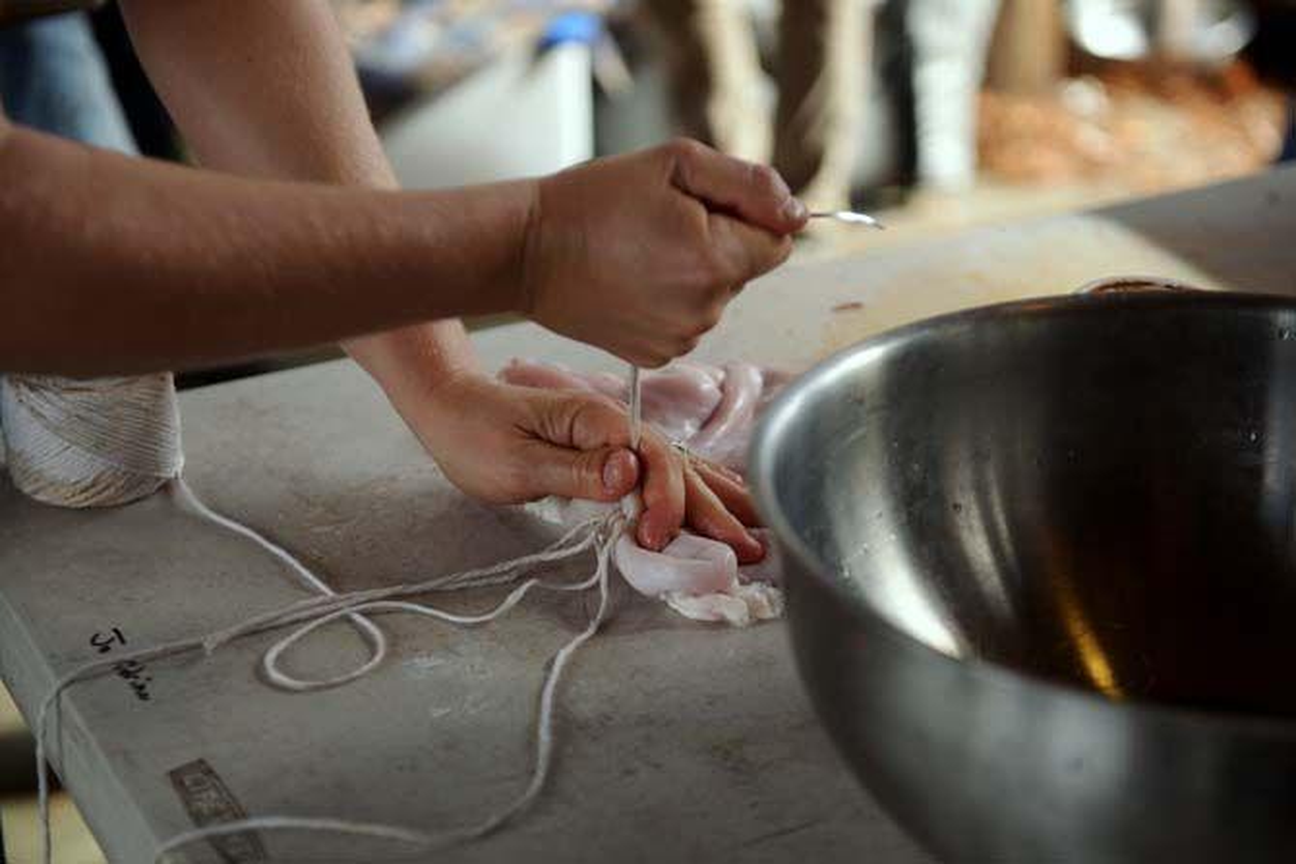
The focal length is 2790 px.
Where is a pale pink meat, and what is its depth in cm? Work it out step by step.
Position in the image: (706, 433)
Edges: (652, 372), (730, 623)
Size in pixels = √((730 − 652)² + (623 − 372)²) = 263 px
Actual size ≈ 14.0 cm
Depth = focal length × actual size / size in pixels = 2790 × 14.0 / 263 = 148.5 cm
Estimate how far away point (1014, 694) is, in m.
1.02
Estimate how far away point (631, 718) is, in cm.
127.4
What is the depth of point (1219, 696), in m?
1.25
